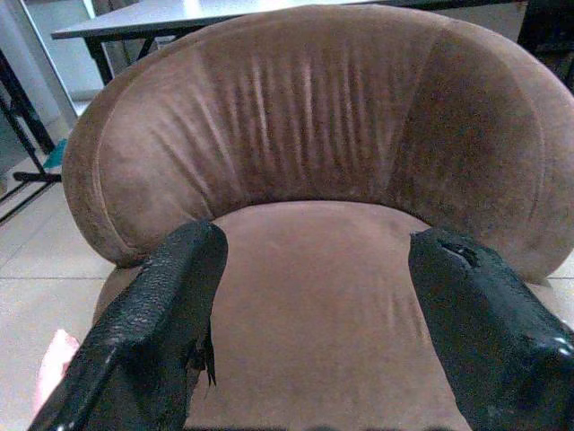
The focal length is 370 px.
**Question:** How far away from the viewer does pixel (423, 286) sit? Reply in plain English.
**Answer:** The distance between the camera and pixel (423, 286) comes out to 9.5 centimetres.

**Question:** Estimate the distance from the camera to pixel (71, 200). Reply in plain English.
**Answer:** Pixel (71, 200) lies at roughly 61.8 centimetres from the camera.

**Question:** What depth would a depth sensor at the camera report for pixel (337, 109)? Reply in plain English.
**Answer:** The range from the camera to pixel (337, 109) is 72.7 centimetres.

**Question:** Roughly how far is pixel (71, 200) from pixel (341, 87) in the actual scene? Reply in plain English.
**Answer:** Measured point to point, pixel (71, 200) and pixel (341, 87) are 53.1 centimetres apart.

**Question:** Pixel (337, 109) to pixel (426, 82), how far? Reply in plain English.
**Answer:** A string stretched from pixel (337, 109) to pixel (426, 82) would measure 16.9 centimetres.

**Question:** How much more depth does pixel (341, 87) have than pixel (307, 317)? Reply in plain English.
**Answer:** In this image, pixel (341, 87) is behind pixel (307, 317) by roughly 17.6 centimetres.

